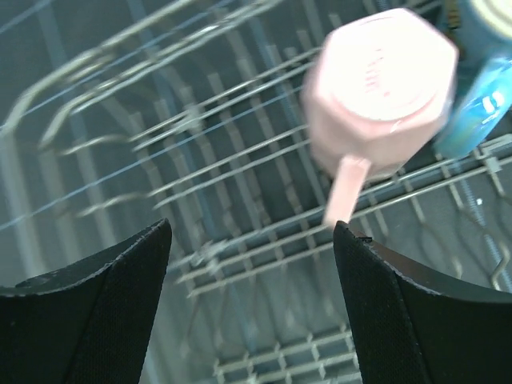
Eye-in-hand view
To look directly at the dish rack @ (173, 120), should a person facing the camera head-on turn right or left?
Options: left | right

right

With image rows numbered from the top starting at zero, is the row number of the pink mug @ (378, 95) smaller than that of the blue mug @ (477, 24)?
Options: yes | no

no

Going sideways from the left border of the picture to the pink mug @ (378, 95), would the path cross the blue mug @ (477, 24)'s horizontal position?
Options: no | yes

no

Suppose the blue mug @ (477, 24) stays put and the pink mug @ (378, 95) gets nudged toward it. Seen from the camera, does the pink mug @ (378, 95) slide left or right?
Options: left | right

right

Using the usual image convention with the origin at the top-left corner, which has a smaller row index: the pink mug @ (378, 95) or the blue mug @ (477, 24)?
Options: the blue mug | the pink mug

the blue mug

